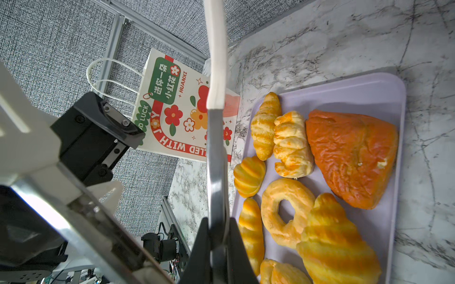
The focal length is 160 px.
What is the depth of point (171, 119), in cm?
37.3
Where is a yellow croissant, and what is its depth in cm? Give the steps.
Location: (340, 260)
Edge pixels: (306, 268), (357, 232)
Span in pixels = sqrt((357 - 306)^2 + (268 - 232)^2) = 62 px
Physical span: about 7.4 cm
Depth = focal length * physical span / span in pixels = 160 * 7.4 / 62 = 19.1 cm
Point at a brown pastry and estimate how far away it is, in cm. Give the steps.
Location: (353, 141)
Edge pixels: (341, 198), (355, 114)
Span in pixels = sqrt((355 - 341)^2 + (198 - 114)^2) = 85 px
Physical span: about 10.6 cm
Depth = focal length * physical span / span in pixels = 160 * 10.6 / 85 = 20.0 cm
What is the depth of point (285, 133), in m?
0.279
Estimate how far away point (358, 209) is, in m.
0.212
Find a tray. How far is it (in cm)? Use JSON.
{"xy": [372, 95], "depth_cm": 22.6}
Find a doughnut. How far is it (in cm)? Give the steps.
Location: (285, 188)
Edge pixels: (273, 239), (295, 180)
Span in pixels = sqrt((295 - 273)^2 + (239 - 180)^2) = 63 px
Physical span: about 10.1 cm
Depth = focal length * physical span / span in pixels = 160 * 10.1 / 63 = 25.7 cm
